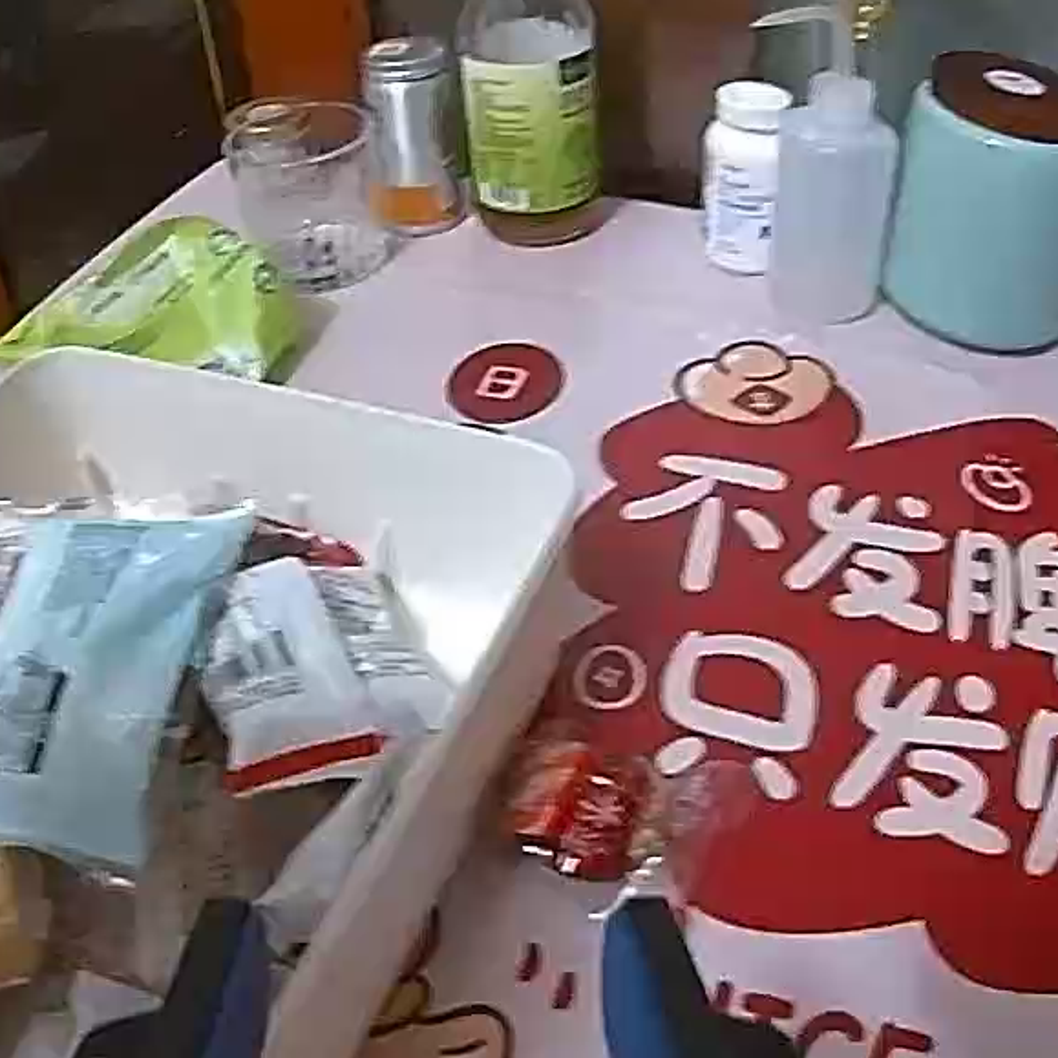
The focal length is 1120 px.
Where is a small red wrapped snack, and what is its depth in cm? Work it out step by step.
Location: (554, 795)
Edge pixels: (510, 776), (639, 836)
Size in pixels = √((639 − 510)² + (836 − 776)²) = 142 px
Real size ≈ 4.6 cm
Depth = focal length × real size ÷ size in pixels = 1120 × 4.6 ÷ 142 = 36.3 cm
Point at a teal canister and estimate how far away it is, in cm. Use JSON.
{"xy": [983, 212], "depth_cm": 46.5}
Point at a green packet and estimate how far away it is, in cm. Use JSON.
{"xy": [165, 313], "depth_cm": 52.1}
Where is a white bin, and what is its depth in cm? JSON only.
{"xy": [481, 532], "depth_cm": 40.2}
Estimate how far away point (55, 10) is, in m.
0.75
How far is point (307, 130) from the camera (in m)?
0.59
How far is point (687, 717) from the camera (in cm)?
39.9
